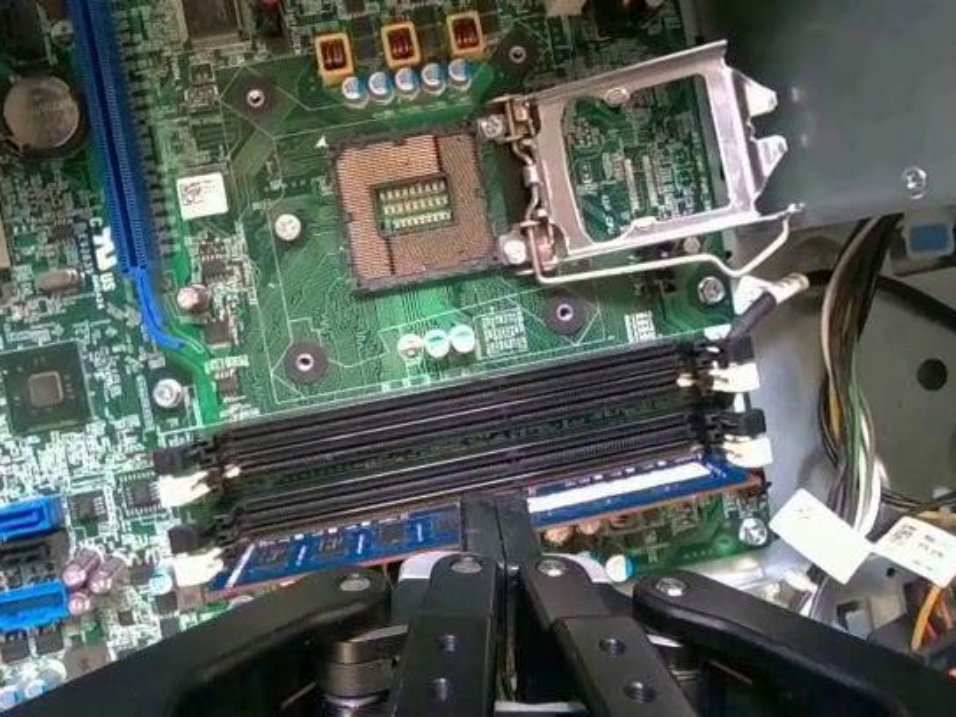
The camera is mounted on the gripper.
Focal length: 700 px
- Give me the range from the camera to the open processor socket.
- about 195 millimetres
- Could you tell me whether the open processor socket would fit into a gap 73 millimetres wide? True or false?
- true
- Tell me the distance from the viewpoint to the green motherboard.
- about 194 millimetres
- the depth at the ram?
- about 177 millimetres
